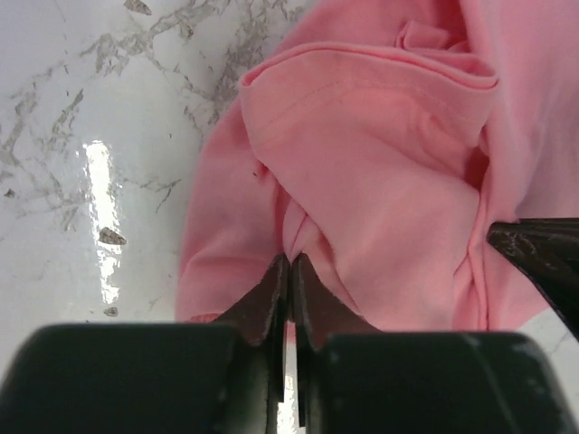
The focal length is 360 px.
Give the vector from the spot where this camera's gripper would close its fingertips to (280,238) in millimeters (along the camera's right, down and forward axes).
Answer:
(-4, -10, -2)

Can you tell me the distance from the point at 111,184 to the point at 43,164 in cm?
2.4

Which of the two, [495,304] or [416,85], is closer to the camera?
[416,85]

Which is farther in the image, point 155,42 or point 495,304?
point 495,304

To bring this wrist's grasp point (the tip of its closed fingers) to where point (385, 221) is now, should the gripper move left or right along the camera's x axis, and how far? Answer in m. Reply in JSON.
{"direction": "right", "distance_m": 0.040}

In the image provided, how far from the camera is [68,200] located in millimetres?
137

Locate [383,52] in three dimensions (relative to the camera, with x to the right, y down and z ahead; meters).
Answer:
(0.034, -0.063, 0.135)

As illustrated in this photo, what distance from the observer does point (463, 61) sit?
0.142 meters

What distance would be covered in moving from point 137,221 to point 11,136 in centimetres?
5.3

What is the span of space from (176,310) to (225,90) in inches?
3.74

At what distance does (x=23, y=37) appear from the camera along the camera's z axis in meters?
0.121

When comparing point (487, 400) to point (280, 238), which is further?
point (280, 238)

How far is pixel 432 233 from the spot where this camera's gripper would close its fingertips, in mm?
64

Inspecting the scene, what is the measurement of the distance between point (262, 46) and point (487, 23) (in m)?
0.093

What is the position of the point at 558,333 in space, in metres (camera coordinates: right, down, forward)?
(0.193, 0.084, 0.257)

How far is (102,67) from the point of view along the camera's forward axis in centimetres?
13.1

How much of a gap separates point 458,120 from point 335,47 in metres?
0.061

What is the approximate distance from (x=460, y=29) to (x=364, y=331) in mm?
147

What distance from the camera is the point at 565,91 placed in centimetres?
17.6

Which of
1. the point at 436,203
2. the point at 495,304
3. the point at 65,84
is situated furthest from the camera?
the point at 495,304

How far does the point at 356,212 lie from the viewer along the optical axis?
14.4 cm

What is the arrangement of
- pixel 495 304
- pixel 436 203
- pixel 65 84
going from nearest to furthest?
1. pixel 65 84
2. pixel 436 203
3. pixel 495 304

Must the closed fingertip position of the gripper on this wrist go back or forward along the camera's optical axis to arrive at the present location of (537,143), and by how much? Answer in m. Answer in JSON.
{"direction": "forward", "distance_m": 0.024}

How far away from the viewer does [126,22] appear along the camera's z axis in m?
0.130

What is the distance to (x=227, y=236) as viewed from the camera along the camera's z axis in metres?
0.145

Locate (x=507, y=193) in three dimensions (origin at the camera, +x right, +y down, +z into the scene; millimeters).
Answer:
(101, -12, 167)

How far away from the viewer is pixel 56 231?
0.138 m
